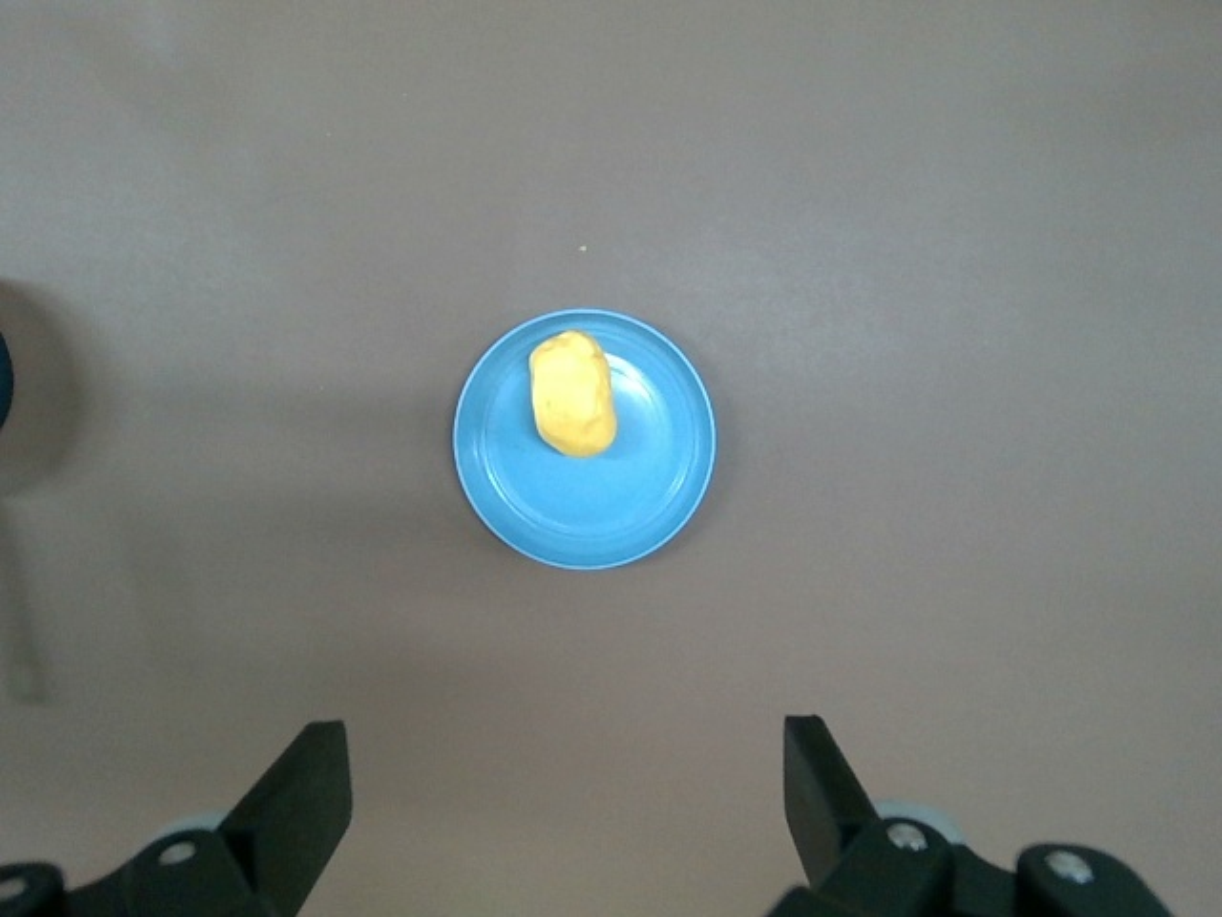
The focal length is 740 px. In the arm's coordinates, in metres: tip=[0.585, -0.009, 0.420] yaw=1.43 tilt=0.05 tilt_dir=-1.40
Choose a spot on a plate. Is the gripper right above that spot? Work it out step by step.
Plate: pixel (648, 476)
Spot straight below the gripper: (623, 468)
Error right in the picture ~ 0.019 m
Error up in the picture ~ -0.005 m
Picture right, in the arm's axes = (cos(yaw), sin(yaw)) = (cos(1.43), sin(1.43)) = (0.140, 0.990)
Picture up, in the arm's axes = (-sin(yaw), cos(yaw)) = (-0.990, 0.140)
Move = error right * picture right + error up * picture up = 0.019 * (0.140, 0.990) + (-0.005) * (-0.990, 0.140) = (0.008, 0.018) m
Goal = tip + move = (0.585, -0.009) + (0.008, 0.018) = (0.593, 0.009) m
Distance to move = sqrt(0.008**2 + 0.018**2) = 0.01970 m
Lined up (within 0.02 m)? 0.01970 < 0.02, so yes
